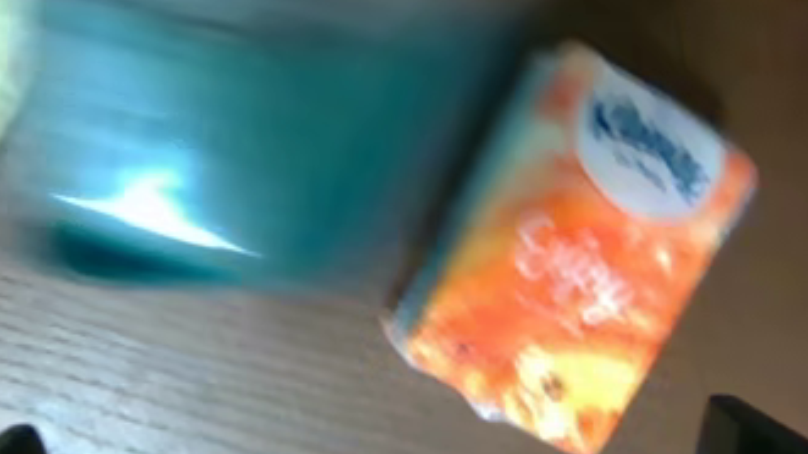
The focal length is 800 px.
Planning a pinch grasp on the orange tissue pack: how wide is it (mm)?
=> 54 millimeters.
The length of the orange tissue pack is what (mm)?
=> 79 millimeters.
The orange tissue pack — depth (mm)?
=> 167 millimeters.
